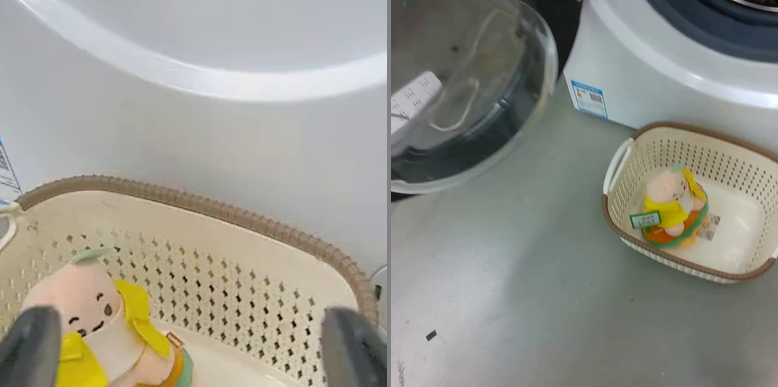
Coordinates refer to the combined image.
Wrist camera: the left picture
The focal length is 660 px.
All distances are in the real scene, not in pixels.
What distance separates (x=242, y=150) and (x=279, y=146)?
3.0 centimetres

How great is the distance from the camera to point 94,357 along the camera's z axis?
43.9 cm

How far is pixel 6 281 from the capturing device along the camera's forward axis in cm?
51.9

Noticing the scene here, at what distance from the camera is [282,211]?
0.491 m

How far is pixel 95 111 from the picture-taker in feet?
1.777

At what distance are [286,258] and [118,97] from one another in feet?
0.570

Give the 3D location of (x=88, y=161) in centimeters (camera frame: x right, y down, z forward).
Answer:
(-8.9, -2.7, 58.1)

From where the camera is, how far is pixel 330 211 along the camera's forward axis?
46.8 cm

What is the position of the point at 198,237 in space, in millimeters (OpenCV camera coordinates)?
(4, 33, 509)

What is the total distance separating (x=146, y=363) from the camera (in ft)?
1.533

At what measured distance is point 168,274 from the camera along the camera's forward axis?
54.6 cm

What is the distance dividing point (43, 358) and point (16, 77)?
497 mm

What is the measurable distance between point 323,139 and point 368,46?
6.2 cm

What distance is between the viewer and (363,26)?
403mm

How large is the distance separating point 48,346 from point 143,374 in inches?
14.63

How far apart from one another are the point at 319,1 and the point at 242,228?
0.504 feet

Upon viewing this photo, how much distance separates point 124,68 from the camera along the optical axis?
1.630 ft

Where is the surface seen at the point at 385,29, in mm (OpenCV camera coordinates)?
(107, -89, 397)
